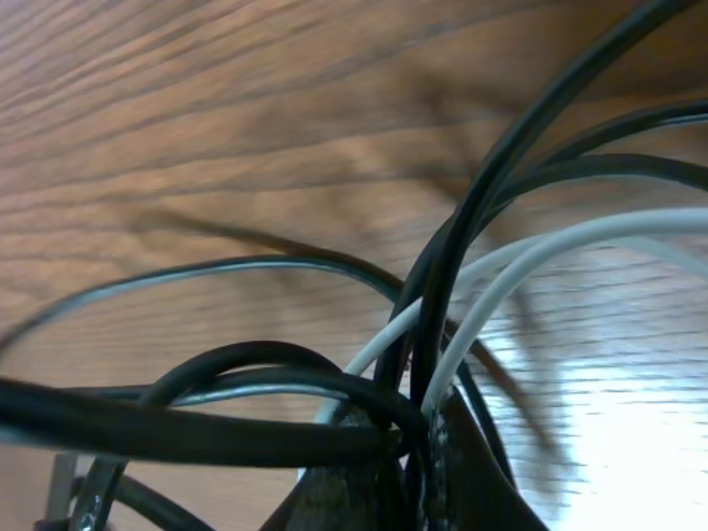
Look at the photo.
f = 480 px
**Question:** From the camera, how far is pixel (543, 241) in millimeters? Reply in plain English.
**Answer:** 128 mm from the camera.

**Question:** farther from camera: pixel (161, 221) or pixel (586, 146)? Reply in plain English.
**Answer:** Pixel (161, 221), by depth.

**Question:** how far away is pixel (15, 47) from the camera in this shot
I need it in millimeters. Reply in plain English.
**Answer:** Roughly 222 mm.

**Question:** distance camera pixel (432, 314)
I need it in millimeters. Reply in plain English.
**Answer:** That's 92 mm.

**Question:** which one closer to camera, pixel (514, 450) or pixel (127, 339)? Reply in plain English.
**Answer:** Pixel (514, 450).

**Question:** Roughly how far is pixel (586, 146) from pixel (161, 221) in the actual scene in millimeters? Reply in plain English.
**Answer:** Looks like 165 mm.

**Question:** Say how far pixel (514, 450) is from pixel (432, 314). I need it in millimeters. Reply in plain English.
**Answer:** Around 88 mm.

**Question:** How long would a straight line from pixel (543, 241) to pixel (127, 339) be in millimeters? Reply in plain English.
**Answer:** roughly 200 mm

